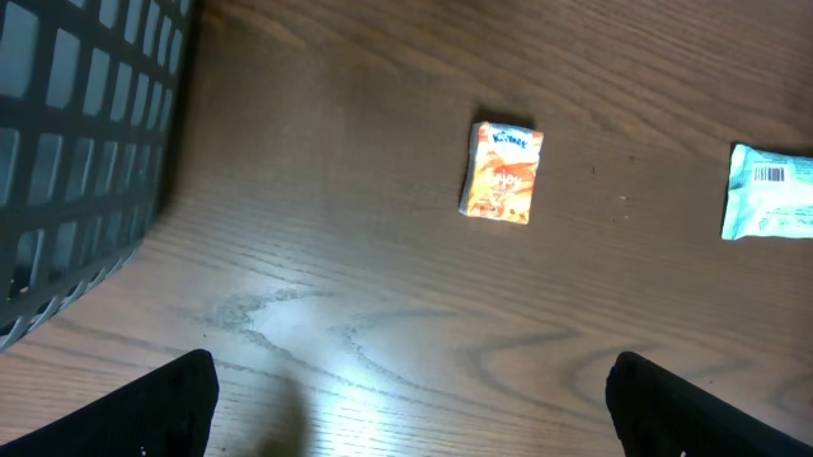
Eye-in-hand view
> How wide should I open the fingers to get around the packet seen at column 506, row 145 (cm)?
5.2 cm.
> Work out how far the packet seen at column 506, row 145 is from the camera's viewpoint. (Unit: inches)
12.2 in.
